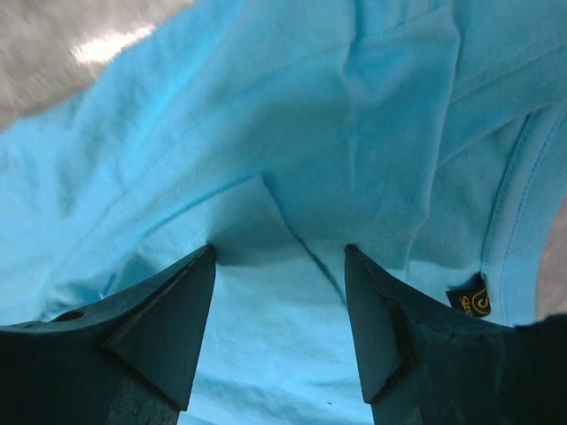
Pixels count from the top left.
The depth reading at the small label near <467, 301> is 14.9 cm.
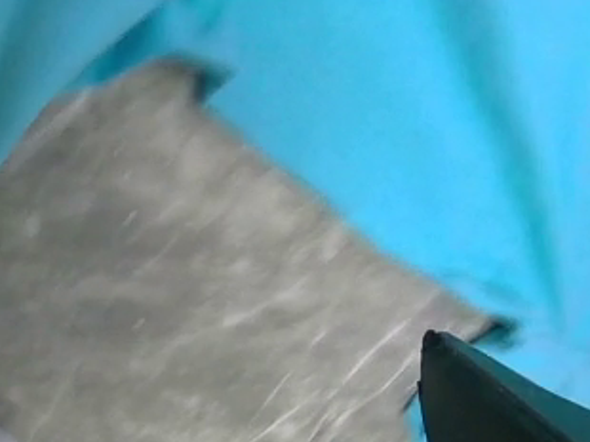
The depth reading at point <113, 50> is 22.6 cm.
